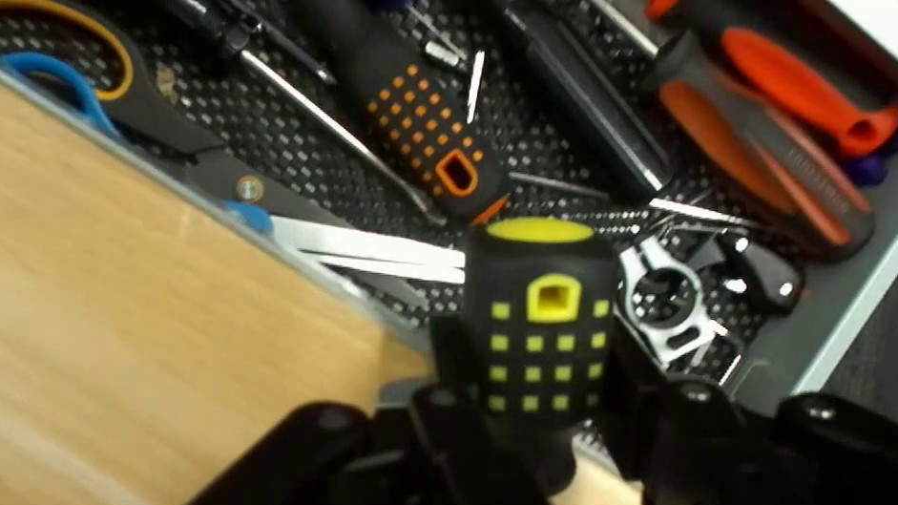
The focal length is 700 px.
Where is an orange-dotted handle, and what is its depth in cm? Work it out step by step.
Location: (412, 111)
Edges: (374, 126), (432, 80)
Apparent size = sqrt((432 - 374)^2 + (126 - 80)^2) = 74 px
Actual size ≈ 3.5 cm
Depth = focal length * actual size / apparent size = 700 * 3.5 / 74 = 33.1 cm
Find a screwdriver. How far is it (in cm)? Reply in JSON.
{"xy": [543, 324], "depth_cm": 14.7}
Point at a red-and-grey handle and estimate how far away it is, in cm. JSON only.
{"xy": [769, 162], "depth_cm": 32.7}
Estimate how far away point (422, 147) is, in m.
0.331
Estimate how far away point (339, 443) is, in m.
0.112
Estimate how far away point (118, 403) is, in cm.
17.1
